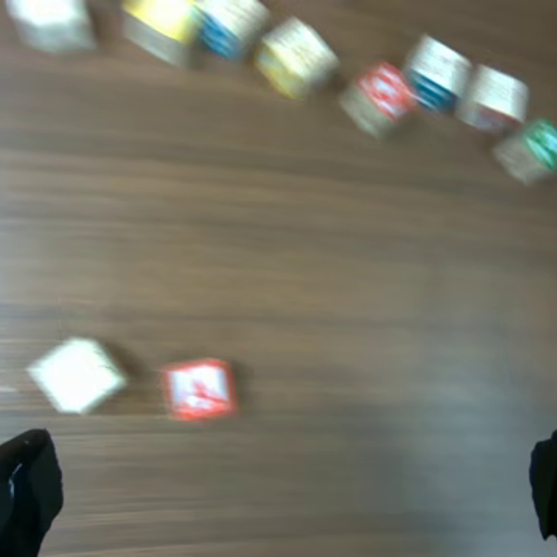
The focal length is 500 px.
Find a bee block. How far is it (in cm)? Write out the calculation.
Location: (297, 61)
Edges: (270, 79), (321, 37)
Size in the image = √((321 - 270)² + (79 - 37)²) = 66 px
Actual size ≈ 4.2 cm
Depth = focal length · actual size / size in the image = 500 · 4.2 / 66 = 31.8 cm
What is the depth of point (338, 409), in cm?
32.1
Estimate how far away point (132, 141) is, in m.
0.305
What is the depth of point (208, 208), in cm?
31.3
